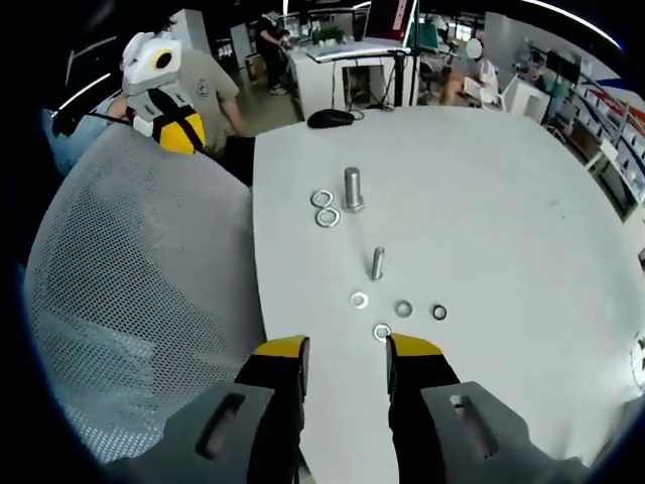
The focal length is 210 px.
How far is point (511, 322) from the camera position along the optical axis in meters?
0.188

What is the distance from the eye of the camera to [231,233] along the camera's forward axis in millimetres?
301

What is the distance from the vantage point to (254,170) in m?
0.388

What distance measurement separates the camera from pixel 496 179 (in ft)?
1.064

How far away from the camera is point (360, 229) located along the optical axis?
0.284 meters

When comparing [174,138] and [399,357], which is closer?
[399,357]

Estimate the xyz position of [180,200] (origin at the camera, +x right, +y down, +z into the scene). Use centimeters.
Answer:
(-20.1, -5.4, 21.8)

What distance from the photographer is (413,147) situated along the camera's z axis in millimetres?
386

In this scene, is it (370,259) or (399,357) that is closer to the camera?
(399,357)

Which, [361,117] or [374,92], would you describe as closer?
[361,117]

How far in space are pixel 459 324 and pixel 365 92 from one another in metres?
2.901

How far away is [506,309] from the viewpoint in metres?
0.199

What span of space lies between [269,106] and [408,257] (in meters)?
3.364

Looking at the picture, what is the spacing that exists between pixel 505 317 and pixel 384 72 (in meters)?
2.211

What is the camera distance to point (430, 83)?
6.899ft

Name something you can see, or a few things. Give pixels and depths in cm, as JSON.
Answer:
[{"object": "small washer", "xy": [382, 332], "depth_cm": 20.9}, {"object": "thin stud", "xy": [377, 263], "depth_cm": 21.1}, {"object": "thicker bolt", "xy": [354, 189], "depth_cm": 26.7}, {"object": "worktop", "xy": [503, 202], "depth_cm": 29.2}]

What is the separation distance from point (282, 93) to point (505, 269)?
4.024 metres

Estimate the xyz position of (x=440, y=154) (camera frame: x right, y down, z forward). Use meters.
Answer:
(0.211, -0.177, 0.370)
